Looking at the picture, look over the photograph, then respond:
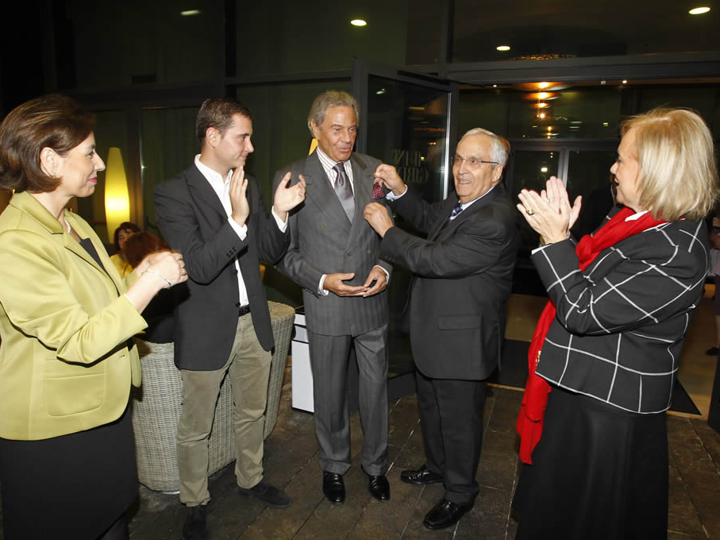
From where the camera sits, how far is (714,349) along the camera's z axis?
532 cm

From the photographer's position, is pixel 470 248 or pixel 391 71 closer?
pixel 470 248

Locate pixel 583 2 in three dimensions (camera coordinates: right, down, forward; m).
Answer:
(1.71, -2.05, 3.84)

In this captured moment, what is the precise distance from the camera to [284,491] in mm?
2712

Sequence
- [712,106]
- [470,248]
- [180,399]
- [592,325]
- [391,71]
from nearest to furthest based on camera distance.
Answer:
1. [592,325]
2. [470,248]
3. [180,399]
4. [391,71]
5. [712,106]

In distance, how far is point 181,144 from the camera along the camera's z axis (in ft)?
18.3

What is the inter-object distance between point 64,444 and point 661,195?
1.95m

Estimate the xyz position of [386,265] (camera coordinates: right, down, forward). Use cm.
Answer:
(15, -2, 268)

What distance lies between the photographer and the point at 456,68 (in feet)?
12.6

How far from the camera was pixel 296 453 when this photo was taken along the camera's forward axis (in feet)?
10.2

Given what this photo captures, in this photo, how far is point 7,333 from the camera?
1.44 meters

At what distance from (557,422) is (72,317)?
5.25 feet

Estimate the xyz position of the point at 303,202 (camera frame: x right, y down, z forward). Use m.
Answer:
(-0.29, -0.34, 2.52)

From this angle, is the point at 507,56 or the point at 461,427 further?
the point at 507,56

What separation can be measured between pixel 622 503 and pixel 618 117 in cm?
891

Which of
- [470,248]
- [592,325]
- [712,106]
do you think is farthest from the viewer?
[712,106]

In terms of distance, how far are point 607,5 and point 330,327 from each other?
330 cm

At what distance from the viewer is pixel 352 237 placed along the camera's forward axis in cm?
252

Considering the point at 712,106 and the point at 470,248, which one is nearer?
the point at 470,248

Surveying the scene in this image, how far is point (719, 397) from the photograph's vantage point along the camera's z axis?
11.7ft

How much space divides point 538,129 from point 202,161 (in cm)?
859

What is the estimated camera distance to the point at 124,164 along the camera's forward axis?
18.8 feet

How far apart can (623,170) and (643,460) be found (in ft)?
3.19
